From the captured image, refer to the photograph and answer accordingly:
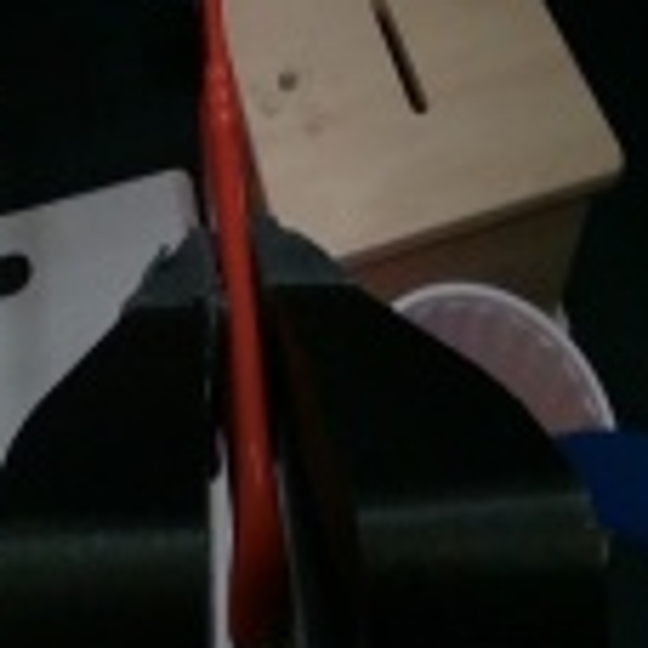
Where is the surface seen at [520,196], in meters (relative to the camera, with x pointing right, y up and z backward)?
(0.079, 0.040, -0.377)

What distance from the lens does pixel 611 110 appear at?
54.1cm

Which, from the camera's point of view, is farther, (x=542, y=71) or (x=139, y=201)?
(x=139, y=201)

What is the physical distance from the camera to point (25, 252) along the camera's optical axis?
48.0cm

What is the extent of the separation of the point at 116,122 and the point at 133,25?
62 mm

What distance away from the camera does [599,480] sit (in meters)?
0.307

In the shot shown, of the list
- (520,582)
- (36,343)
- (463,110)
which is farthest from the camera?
(36,343)

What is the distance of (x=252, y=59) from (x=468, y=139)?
99 mm

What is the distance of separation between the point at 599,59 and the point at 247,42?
0.255 meters

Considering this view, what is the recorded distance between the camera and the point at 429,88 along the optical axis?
397 mm

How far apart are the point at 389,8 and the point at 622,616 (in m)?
0.227

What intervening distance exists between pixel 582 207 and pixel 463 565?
35.1 centimetres

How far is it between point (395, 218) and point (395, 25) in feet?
0.275

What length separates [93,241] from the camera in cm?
48.5

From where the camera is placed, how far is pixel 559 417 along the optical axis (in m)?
0.359

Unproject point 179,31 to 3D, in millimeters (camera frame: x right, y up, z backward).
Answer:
(-93, 140, -554)

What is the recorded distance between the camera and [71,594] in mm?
69

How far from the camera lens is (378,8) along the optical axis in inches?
16.54

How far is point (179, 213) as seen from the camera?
495 millimetres

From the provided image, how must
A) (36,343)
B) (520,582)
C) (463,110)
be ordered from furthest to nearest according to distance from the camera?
1. (36,343)
2. (463,110)
3. (520,582)

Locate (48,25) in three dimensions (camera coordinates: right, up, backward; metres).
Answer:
(-0.180, 0.145, -0.552)

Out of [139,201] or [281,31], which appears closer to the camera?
[281,31]

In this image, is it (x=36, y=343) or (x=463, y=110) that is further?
(x=36, y=343)
